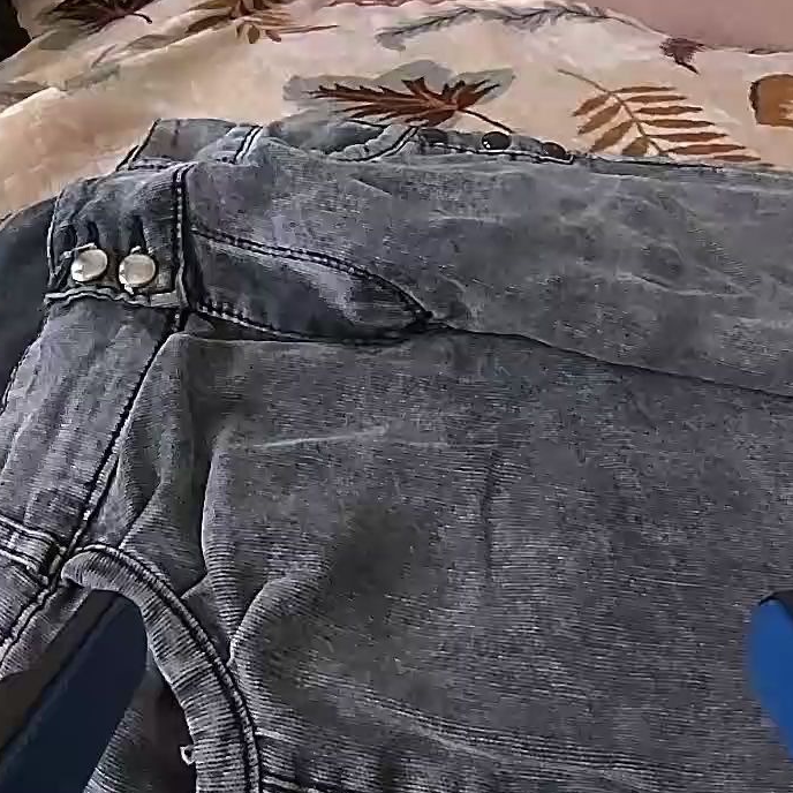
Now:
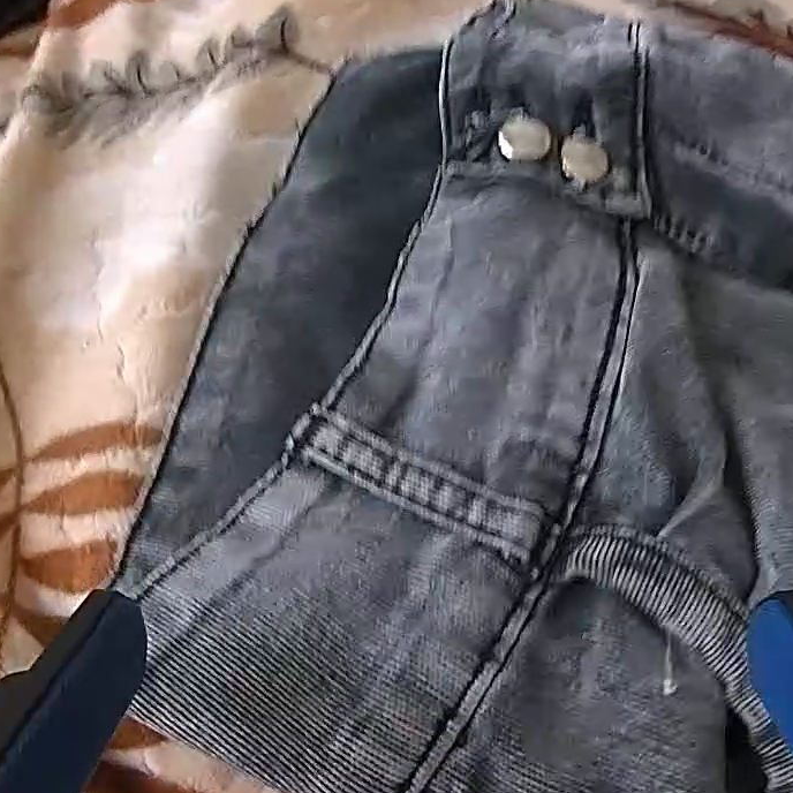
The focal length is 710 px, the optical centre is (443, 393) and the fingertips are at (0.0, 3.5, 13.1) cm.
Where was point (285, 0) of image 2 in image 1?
out of view
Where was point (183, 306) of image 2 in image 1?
out of view
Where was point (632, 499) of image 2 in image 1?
[113, 524]
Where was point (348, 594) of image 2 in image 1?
out of view
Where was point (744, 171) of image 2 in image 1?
[264, 248]
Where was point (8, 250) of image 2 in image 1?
out of view
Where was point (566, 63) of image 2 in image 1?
[131, 193]
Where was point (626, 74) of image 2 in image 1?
[169, 191]
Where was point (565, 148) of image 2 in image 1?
[122, 264]
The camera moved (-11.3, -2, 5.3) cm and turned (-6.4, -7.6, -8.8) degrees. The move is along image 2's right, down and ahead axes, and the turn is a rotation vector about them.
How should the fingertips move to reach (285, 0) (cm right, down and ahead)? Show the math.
Match in image 1: out of view, so can't triangulate
Depth by eye: about 26.6 cm
Right of the camera: about -6.8 cm
Down from the camera: about -16.9 cm
Offset = (right, down, depth) - fingertips = (-6.8, -16.9, 26.6) - (0.0, 3.5, 13.1) = (-6.8, -20.4, 13.5) cm
If I closed now, would that point be between the fingertips? no
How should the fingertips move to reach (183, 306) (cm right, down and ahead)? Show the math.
Match in image 1: out of view, so can't triangulate
Depth by eye: about 18.4 cm
Right of the camera: about -7.1 cm
Down from the camera: about -2.4 cm
Offset = (right, down, depth) - fingertips = (-7.1, -2.4, 18.4) - (0.0, 3.5, 13.1) = (-7.1, -5.9, 5.3) cm
If I closed now, would that point be between the fingertips? no
